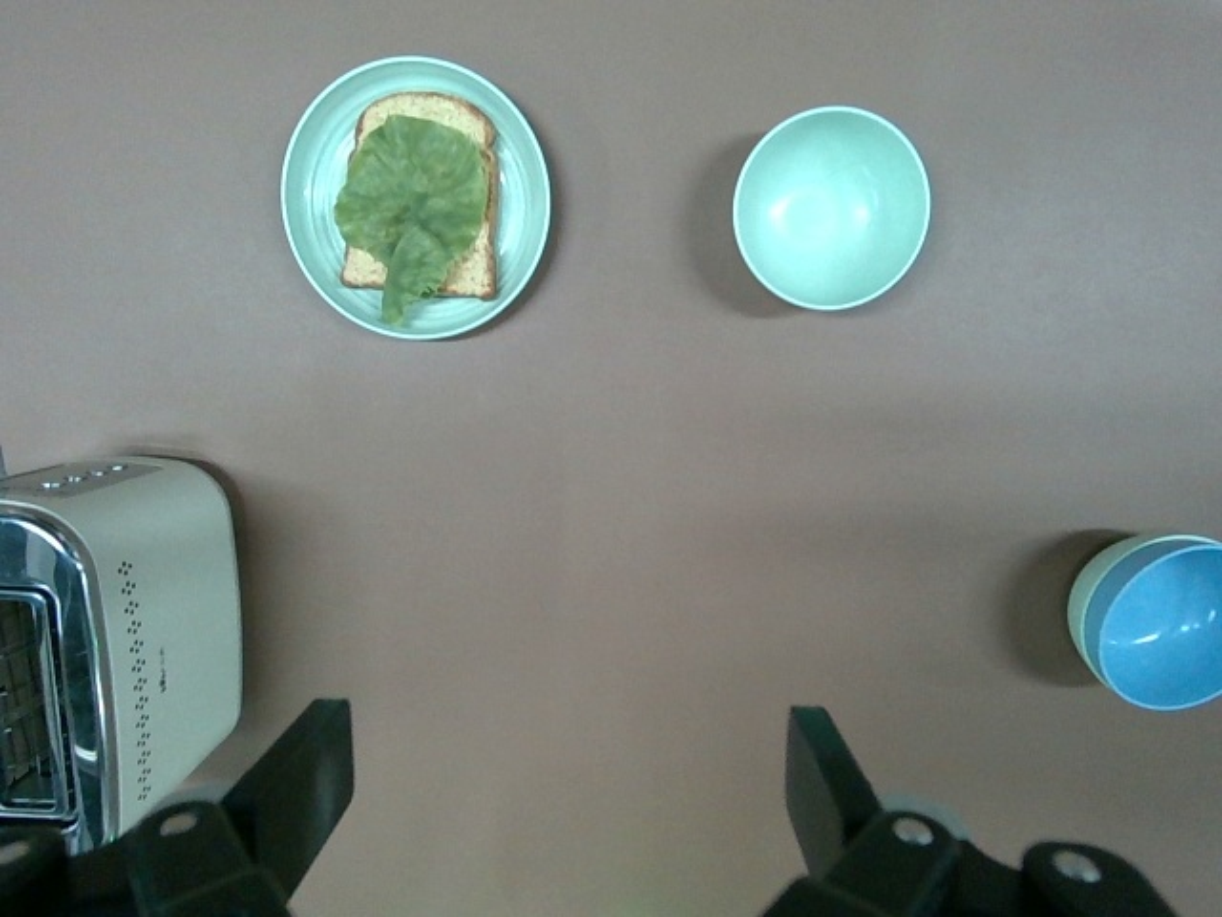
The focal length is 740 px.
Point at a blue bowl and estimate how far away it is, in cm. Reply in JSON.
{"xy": [1148, 597], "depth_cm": 58.8}
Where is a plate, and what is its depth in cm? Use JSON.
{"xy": [312, 180], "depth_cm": 54.9}
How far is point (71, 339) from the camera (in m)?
0.58
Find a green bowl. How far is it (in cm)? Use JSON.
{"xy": [833, 186], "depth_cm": 54.1}
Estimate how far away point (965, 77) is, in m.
0.54
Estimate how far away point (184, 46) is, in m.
0.54
